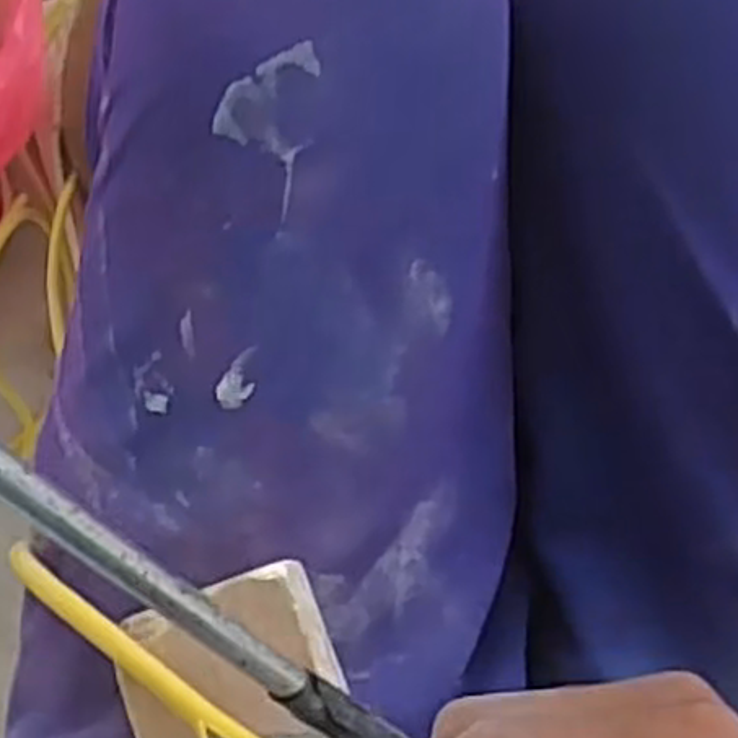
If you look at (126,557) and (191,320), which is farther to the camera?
(191,320)

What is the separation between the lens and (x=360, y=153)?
28.4 cm

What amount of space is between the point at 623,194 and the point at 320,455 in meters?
0.106

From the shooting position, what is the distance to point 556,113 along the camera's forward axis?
32.3 cm

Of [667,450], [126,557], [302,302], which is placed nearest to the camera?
[126,557]

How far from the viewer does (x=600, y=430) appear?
33.1 centimetres

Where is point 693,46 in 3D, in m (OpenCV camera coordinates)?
(0.082, -0.083, 0.310)

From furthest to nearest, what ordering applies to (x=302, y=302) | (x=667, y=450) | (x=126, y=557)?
(x=667, y=450)
(x=302, y=302)
(x=126, y=557)

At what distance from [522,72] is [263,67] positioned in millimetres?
82

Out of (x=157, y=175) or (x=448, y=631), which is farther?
(x=448, y=631)

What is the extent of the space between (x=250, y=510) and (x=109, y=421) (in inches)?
1.73

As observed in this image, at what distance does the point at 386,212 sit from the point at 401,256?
0.46 inches

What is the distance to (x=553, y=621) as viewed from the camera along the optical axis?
1.147ft

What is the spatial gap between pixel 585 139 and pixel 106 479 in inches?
6.09

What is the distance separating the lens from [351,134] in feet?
0.927

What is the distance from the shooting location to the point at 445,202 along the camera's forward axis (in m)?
0.298

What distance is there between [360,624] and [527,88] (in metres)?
0.151

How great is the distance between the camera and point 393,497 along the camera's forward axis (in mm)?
302

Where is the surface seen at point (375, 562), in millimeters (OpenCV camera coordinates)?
(1, 49, 303)

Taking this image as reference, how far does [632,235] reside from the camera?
317 millimetres

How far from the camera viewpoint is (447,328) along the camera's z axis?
1.007 feet

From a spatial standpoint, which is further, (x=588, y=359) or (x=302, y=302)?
(x=588, y=359)

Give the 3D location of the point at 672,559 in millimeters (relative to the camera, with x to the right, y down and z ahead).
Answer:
(79, 50, 321)
